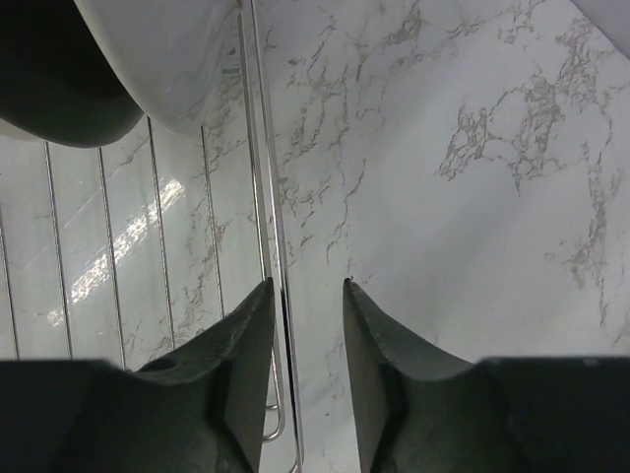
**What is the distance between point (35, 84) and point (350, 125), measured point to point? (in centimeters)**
about 16.9 cm

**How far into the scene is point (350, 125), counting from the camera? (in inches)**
about 9.5 in

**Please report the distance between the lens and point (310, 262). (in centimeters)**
about 24.4 cm

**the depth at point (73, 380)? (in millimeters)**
about 37 mm

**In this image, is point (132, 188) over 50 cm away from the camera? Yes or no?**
no

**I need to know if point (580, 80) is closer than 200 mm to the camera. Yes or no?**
no

